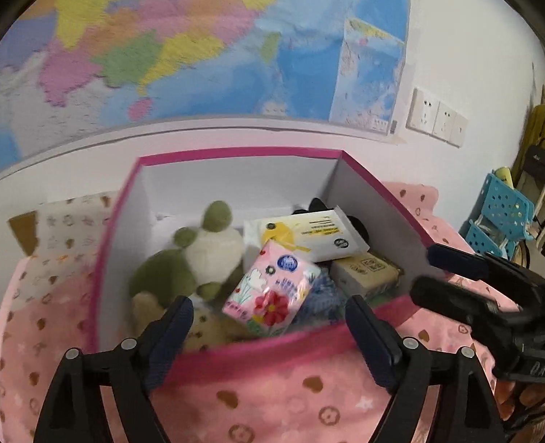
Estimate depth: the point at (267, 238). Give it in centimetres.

24.2 cm

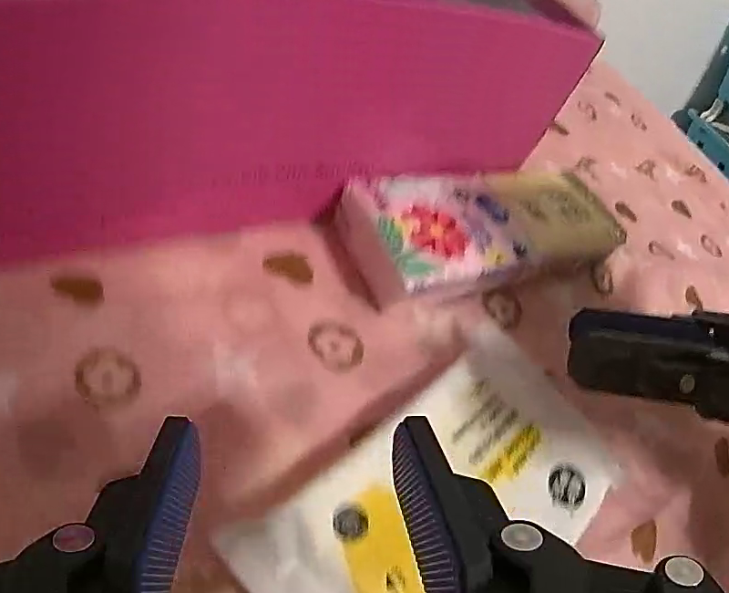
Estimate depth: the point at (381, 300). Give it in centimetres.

21.4 cm

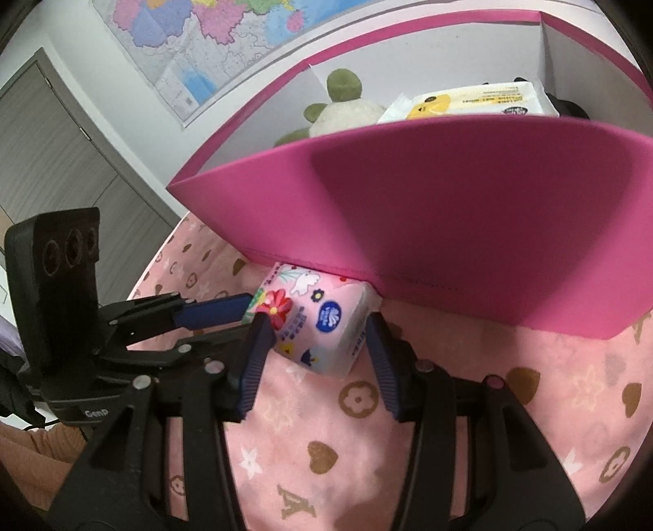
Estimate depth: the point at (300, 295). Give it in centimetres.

14.2 cm

